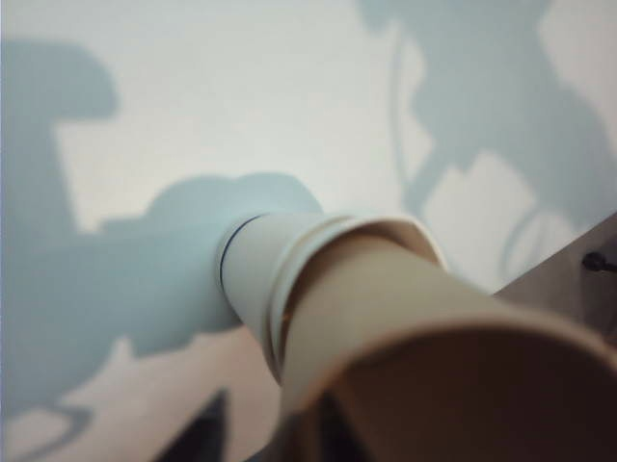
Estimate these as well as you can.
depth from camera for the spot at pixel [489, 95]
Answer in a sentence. That's 29 centimeters.
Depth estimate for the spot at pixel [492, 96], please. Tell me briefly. 29 centimeters.
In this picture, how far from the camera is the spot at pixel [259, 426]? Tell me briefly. About 24 centimeters from the camera.
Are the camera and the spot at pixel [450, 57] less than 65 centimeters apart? Yes.
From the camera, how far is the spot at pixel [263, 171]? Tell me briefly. 23 centimeters.
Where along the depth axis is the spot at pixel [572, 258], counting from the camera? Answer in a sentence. Its depth is about 142 centimeters.
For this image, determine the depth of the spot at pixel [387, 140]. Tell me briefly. Close to 26 centimeters.
